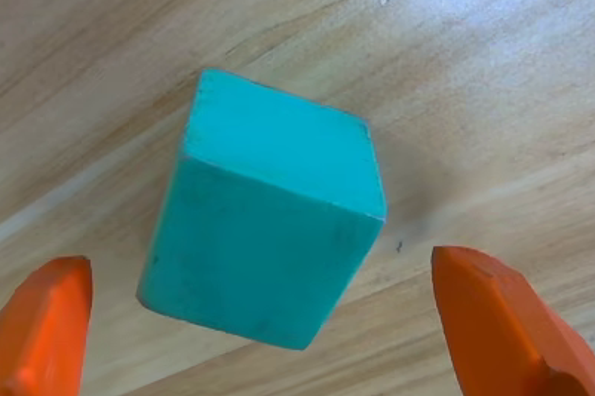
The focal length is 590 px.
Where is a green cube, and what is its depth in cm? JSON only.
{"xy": [263, 230], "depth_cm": 11.0}
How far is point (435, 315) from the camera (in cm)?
17.6
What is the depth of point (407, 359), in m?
0.189
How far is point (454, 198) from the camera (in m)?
0.150
